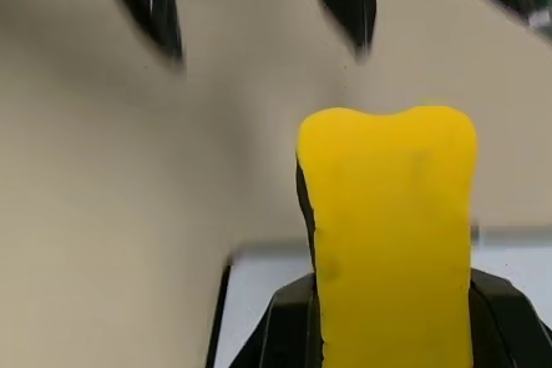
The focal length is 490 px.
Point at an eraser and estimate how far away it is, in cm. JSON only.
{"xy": [390, 290], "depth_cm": 8.1}
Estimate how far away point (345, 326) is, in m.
0.079
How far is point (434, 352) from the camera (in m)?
0.079
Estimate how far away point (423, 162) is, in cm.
8.6
